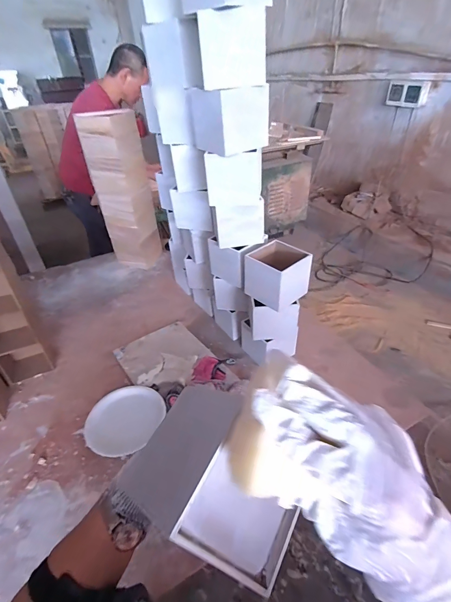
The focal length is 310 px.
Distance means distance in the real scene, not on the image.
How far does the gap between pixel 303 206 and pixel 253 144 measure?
2.223 m

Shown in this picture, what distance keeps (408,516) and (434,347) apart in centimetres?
189.9

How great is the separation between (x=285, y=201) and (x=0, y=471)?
8.130 ft

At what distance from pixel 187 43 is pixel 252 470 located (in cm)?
72.7

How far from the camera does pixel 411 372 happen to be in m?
1.678

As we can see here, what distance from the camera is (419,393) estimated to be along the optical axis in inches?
62.22

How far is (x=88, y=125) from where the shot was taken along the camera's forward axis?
1.015 metres

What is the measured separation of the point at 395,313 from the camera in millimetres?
1996

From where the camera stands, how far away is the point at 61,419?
762 millimetres

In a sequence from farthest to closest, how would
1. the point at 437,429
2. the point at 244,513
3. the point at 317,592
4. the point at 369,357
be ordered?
the point at 369,357
the point at 437,429
the point at 317,592
the point at 244,513

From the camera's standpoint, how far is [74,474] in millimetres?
659

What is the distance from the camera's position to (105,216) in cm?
123.5

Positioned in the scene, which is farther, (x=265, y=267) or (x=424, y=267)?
(x=424, y=267)

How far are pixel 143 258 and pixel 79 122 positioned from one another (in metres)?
0.508

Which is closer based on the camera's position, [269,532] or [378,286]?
[269,532]

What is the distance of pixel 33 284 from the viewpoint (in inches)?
49.58

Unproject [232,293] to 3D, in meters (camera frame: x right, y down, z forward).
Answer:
(0.019, -0.021, 0.874)

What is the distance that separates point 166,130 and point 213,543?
2.519ft

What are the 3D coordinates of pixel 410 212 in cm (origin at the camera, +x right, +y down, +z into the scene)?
(148.6, -70.5, 248.8)

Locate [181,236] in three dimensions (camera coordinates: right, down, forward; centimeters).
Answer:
(-14.1, -20.6, 98.6)

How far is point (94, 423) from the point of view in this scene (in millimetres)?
684

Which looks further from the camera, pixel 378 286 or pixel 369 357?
pixel 378 286

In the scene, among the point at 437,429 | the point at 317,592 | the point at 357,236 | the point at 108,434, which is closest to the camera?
the point at 108,434
